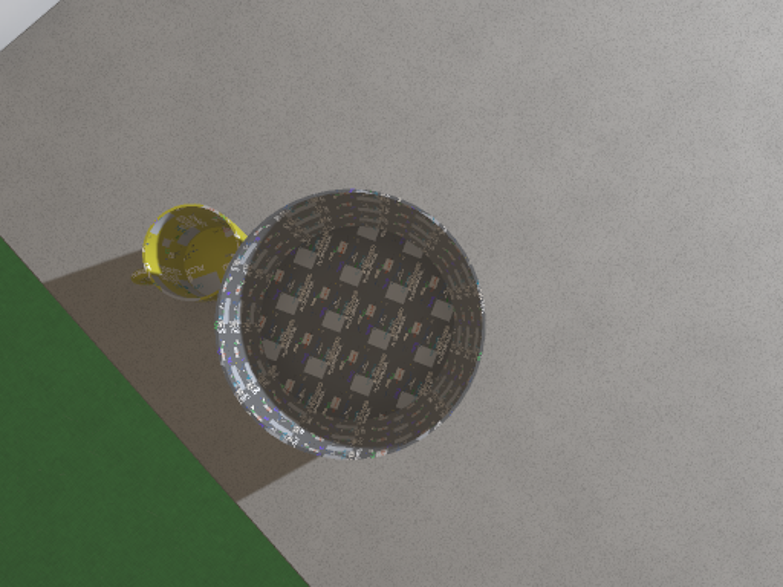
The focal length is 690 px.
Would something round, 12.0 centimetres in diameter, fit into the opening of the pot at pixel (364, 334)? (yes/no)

yes

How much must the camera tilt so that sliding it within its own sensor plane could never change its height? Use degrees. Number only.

2

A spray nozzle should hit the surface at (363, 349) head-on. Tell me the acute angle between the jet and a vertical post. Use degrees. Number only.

0

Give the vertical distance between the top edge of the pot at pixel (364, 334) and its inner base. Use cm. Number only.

18.4

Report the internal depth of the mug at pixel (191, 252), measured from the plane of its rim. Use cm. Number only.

11.9

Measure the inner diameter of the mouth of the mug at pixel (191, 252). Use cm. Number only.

9.0

